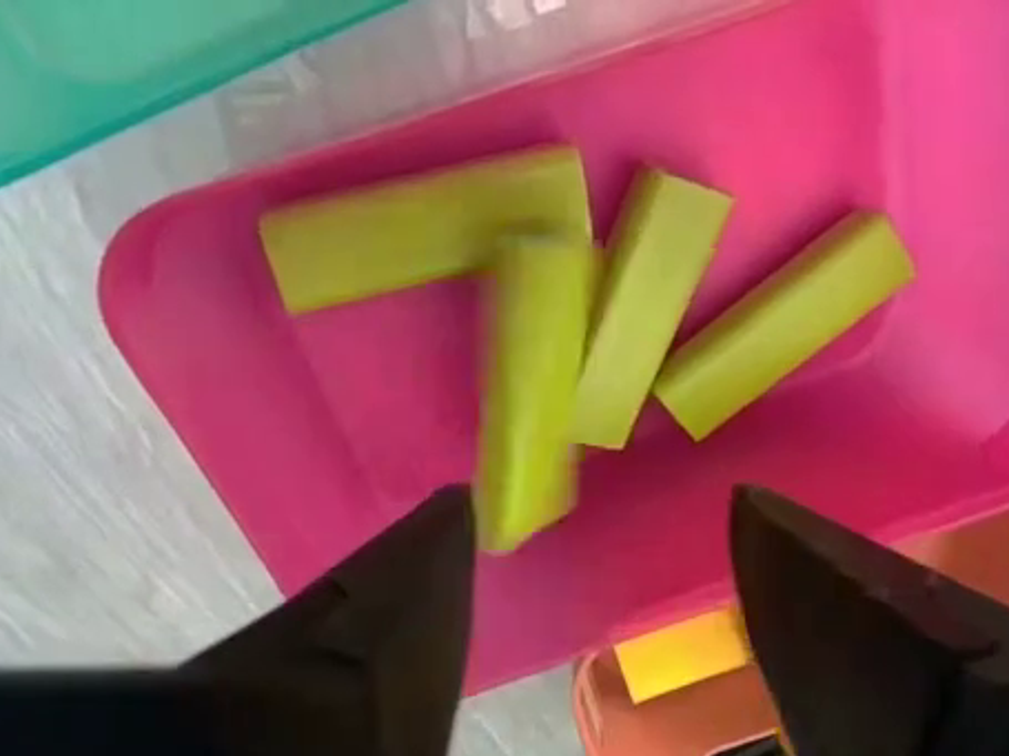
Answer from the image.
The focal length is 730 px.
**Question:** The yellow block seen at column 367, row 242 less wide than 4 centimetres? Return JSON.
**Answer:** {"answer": true}

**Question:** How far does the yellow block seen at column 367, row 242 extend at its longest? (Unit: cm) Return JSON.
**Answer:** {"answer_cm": 7.5}

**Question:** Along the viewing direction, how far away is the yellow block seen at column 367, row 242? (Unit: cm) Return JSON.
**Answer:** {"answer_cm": 16.8}

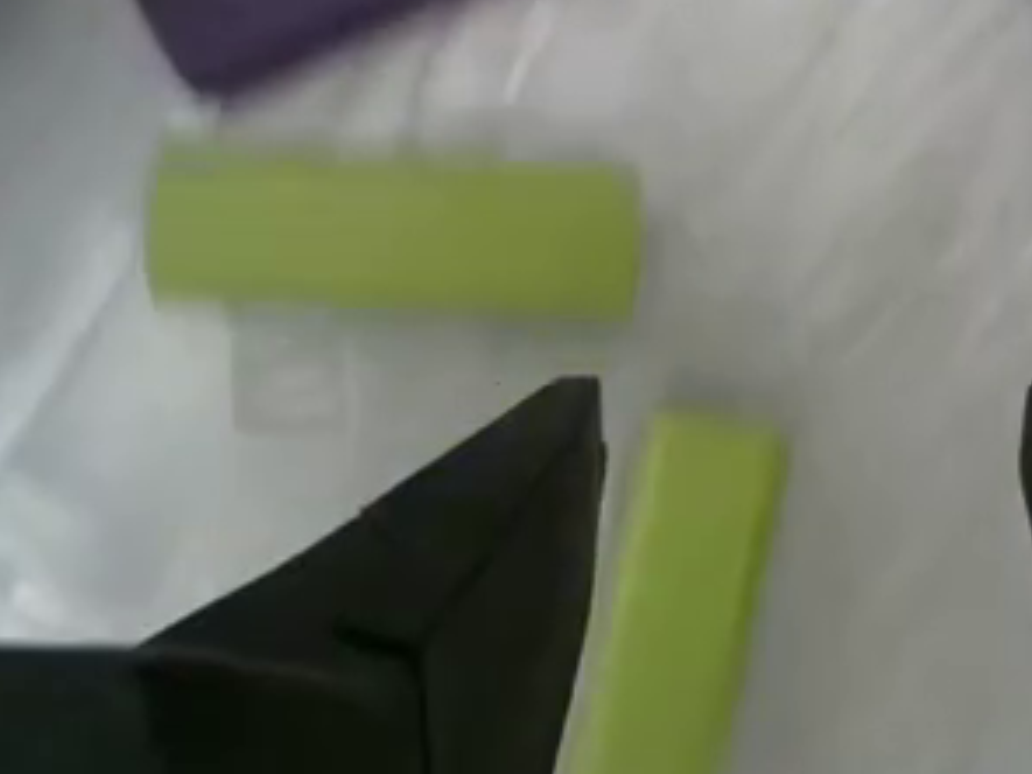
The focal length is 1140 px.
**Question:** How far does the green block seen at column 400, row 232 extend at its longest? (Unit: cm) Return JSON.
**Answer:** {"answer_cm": 7.6}

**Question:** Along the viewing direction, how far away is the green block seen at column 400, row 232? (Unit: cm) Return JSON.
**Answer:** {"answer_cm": 17.8}

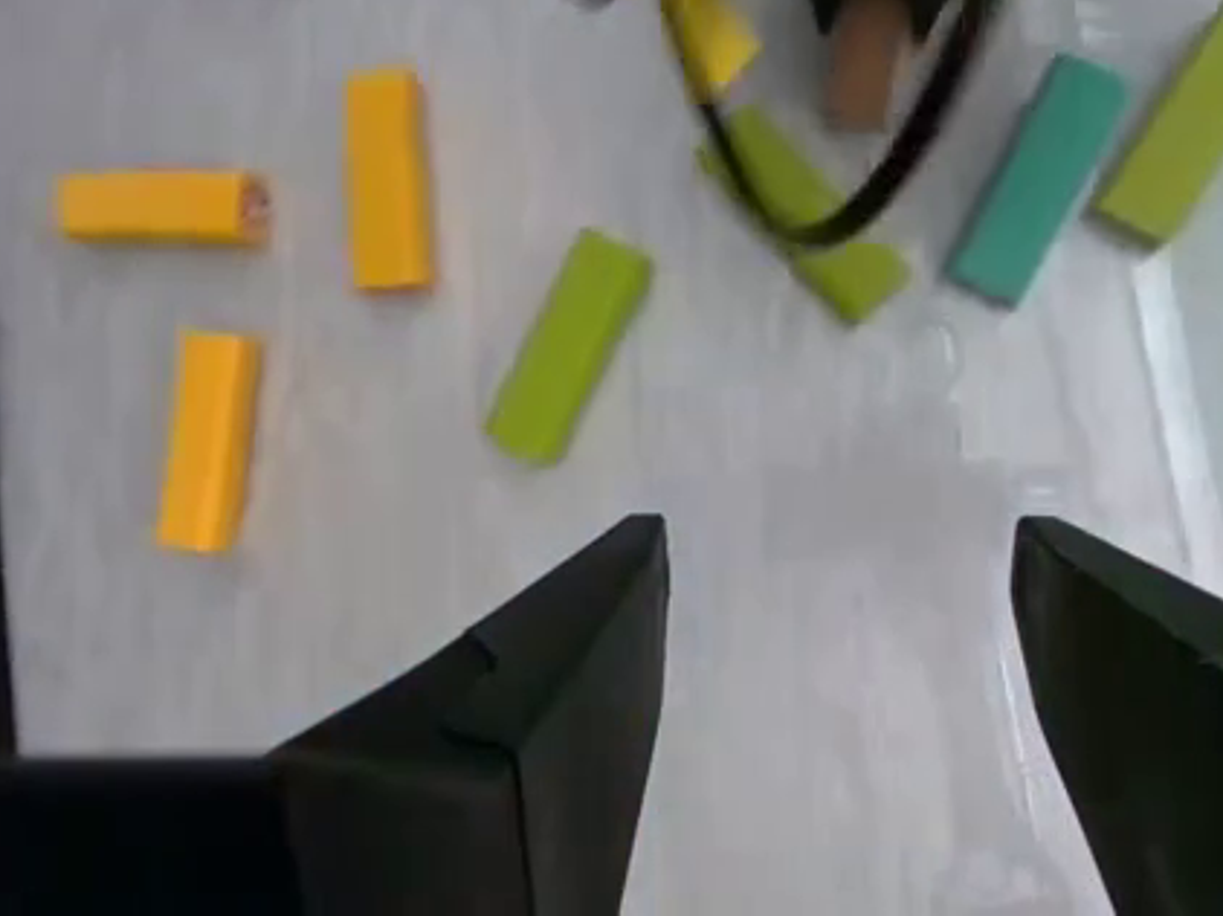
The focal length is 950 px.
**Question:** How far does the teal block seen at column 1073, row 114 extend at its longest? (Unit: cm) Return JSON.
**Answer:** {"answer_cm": 7.5}

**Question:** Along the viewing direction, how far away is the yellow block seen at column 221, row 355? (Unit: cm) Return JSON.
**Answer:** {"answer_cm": 32.6}

